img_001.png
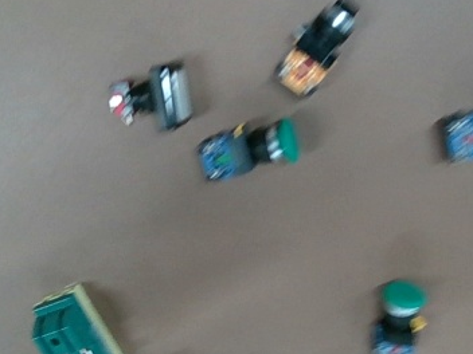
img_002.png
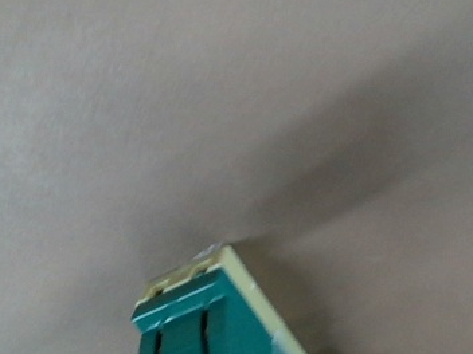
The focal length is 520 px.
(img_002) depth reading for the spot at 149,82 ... 19.4 cm.
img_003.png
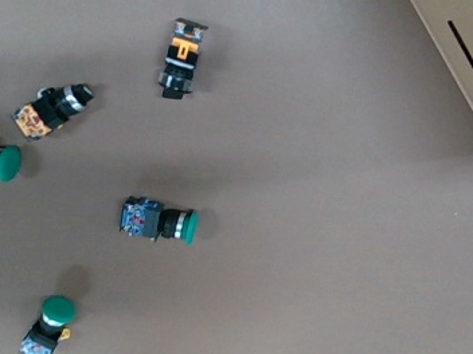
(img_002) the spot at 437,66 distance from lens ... 17.2 cm.
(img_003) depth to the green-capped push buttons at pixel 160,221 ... 56.2 cm.
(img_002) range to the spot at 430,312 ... 20.9 cm.
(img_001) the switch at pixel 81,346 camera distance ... 48.9 cm.
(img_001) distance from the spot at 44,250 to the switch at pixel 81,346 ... 9.8 cm.
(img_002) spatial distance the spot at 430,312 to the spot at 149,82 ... 14.5 cm.
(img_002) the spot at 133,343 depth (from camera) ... 24.4 cm.
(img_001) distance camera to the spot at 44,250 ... 50.9 cm.
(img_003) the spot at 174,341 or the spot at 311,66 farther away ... The spot at 174,341.
